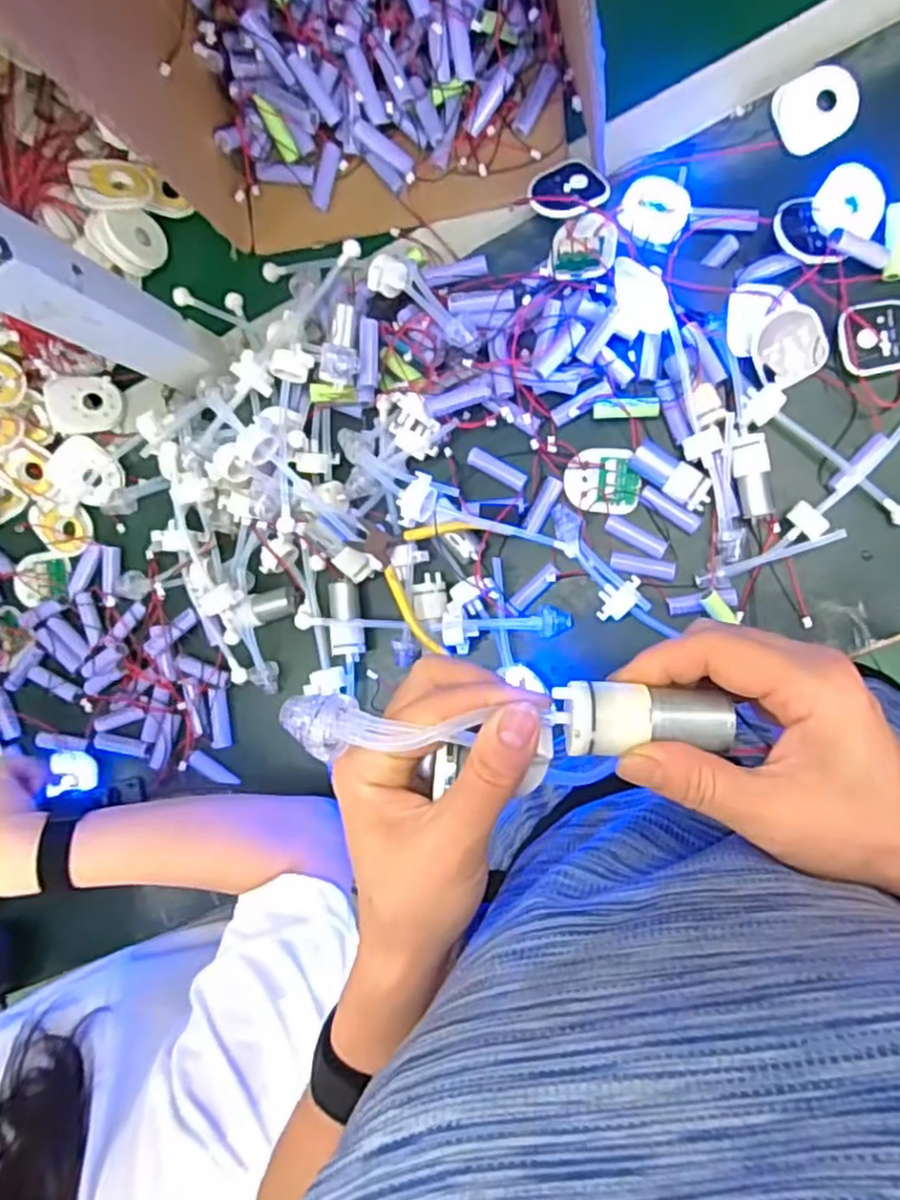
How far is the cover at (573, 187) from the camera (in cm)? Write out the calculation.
Endpoints: (529, 205), (604, 177)
Real span ~ 6.0 cm
Span in the image = sqrt((604 - 529)**2 + (205 - 177)**2) = 80 px
Focal length ~ 710 px
Distance = focal length * real span / span in the image = 710 * 6.0 / 80 = 53.2 cm
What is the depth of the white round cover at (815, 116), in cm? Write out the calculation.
Endpoints: (776, 133), (858, 86)
Real span ~ 6.9 cm
Span in the image = sqrt((858 - 776)**2 + (133 - 86)**2) = 95 px
Distance = focal length * real span / span in the image = 710 * 6.9 / 95 = 51.6 cm
